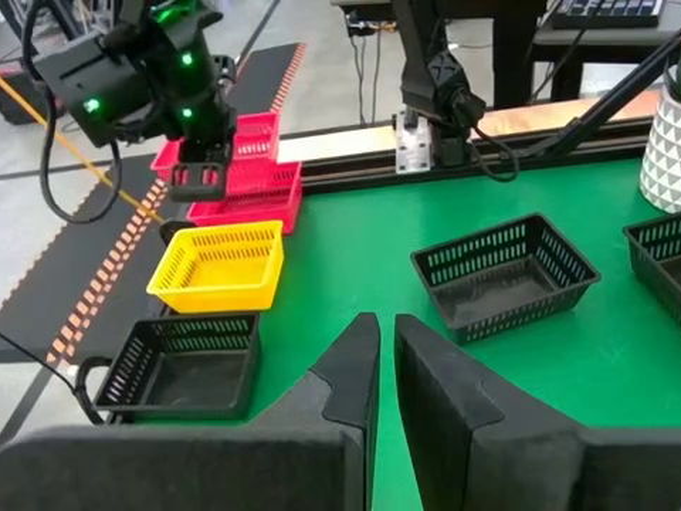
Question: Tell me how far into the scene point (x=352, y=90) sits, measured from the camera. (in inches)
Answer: 118.2in

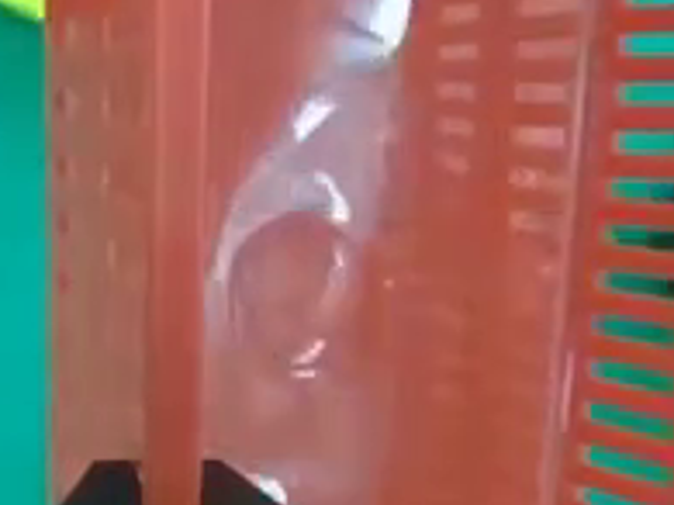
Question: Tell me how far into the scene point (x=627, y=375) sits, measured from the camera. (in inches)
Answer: 8.6in

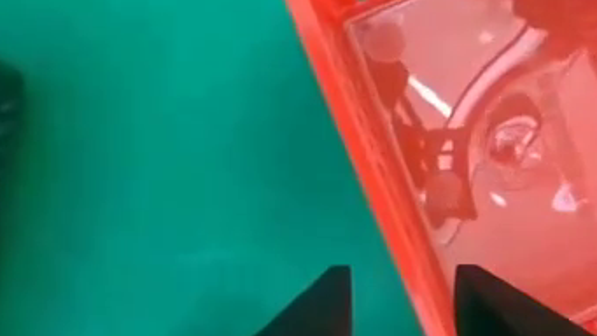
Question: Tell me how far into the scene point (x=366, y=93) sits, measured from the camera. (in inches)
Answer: 7.2in

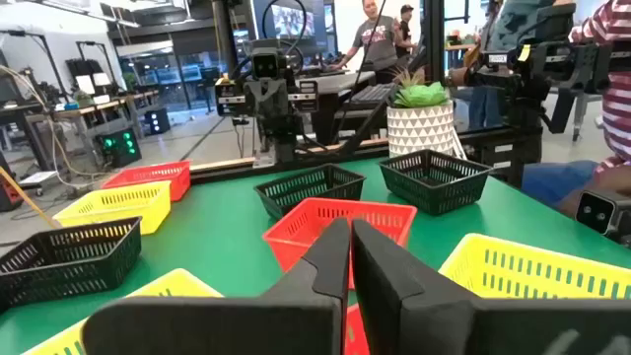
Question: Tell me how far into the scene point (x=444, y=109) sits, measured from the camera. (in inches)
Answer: 24.1in

